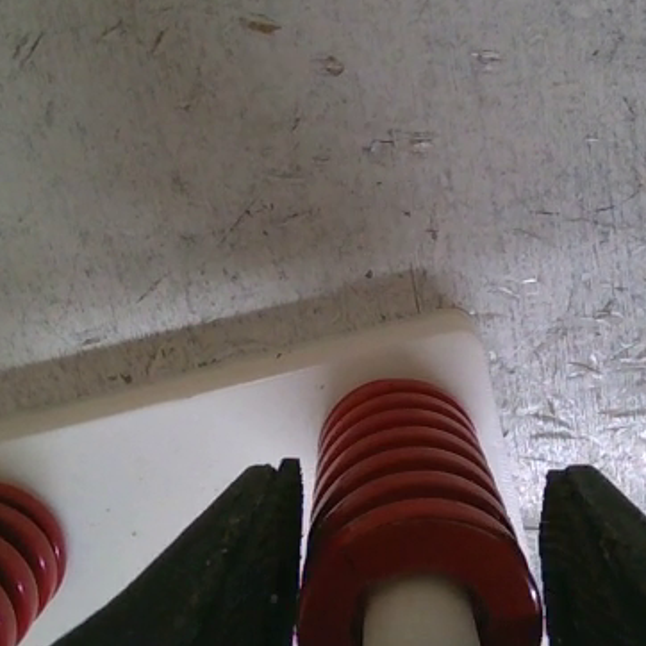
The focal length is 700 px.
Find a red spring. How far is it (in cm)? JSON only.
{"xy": [407, 502], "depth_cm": 8.6}
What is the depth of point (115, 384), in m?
0.142
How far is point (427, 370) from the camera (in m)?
0.134
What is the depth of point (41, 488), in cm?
13.1
